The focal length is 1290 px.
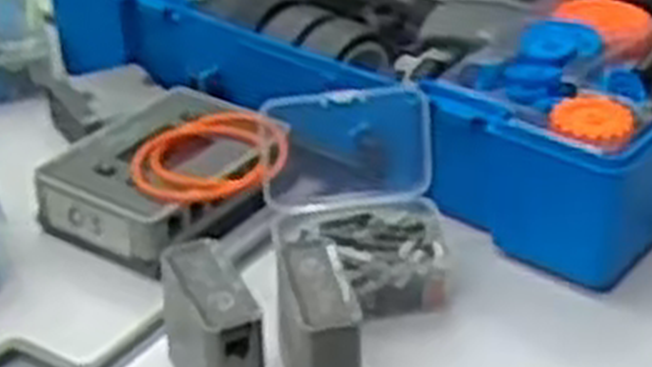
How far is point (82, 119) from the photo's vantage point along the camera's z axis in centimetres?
66.9

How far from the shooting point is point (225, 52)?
65.5 cm

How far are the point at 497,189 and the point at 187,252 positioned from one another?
0.156m

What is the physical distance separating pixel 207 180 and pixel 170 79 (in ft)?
0.397

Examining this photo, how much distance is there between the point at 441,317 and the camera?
0.553 m

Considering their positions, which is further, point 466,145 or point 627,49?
point 627,49

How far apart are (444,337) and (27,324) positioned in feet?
0.579

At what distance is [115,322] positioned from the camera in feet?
1.840

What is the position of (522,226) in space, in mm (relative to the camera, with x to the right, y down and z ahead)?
(94, 20, 611)

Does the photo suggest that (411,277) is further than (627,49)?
No

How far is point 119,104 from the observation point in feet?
2.228

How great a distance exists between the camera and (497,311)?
1.821ft

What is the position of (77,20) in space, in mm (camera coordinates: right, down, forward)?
(-138, -91, 730)

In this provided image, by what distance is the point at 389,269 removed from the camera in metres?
0.550

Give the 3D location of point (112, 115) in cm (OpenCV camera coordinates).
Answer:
(-10.9, -3.5, 67.1)

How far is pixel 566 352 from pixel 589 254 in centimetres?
8.9

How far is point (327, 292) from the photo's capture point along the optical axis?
500 mm

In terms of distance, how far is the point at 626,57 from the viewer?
0.637 metres

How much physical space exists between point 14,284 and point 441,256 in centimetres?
18.8

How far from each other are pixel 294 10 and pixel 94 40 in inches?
4.82
